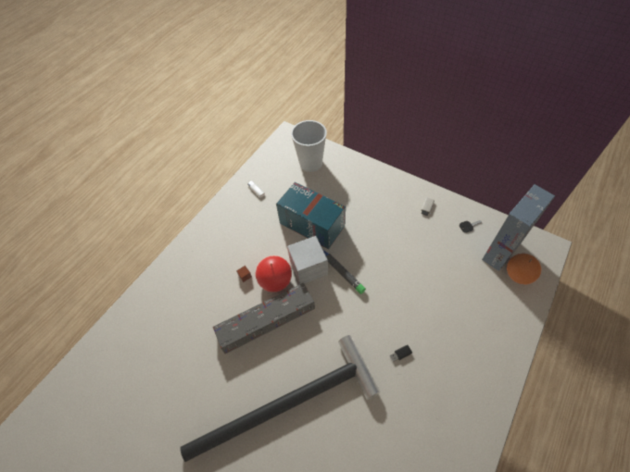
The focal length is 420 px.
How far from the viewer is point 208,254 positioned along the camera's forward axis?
35.41 inches

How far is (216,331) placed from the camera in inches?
30.41

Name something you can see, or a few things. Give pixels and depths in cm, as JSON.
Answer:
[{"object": "USB stick", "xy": [401, 353], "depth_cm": 76.4}, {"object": "box", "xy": [517, 226], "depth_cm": 73.0}, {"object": "cube", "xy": [308, 260], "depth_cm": 81.2}]

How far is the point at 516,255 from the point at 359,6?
0.78 m

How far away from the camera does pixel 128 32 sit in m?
2.47

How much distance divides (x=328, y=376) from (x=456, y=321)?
26.6 centimetres

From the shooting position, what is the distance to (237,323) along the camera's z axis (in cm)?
77.9

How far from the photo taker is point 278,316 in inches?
30.84

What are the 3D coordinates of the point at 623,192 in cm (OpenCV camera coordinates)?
(128.0, -17.9, 171.5)

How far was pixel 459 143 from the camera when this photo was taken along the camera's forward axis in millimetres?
1292

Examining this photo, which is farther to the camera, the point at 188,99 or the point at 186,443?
the point at 188,99

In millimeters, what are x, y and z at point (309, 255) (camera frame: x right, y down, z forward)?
(-10, 39, 818)

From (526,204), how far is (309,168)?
1.576 ft

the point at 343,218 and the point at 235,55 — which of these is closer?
the point at 343,218

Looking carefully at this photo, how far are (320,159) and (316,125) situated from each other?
79mm

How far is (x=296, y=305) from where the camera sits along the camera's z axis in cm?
79.2

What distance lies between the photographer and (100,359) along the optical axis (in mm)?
790

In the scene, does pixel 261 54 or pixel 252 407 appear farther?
pixel 261 54
